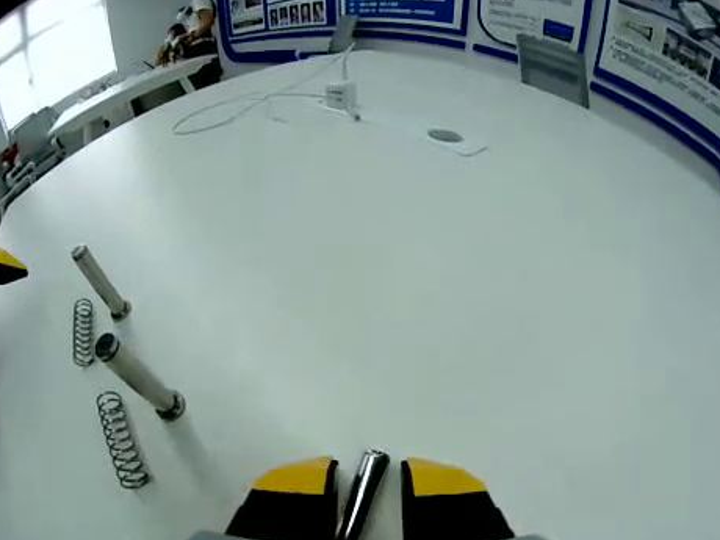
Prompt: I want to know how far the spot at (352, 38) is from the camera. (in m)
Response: 2.328 m

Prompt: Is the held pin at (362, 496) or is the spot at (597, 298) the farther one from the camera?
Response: the spot at (597, 298)

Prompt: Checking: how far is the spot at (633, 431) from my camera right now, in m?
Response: 0.114 m

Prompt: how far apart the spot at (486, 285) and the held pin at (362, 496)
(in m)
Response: 0.138 m

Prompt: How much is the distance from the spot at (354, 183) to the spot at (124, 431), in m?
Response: 0.245 m

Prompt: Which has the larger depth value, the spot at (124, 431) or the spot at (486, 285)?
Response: the spot at (486, 285)

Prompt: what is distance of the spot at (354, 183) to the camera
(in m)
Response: 0.275 m

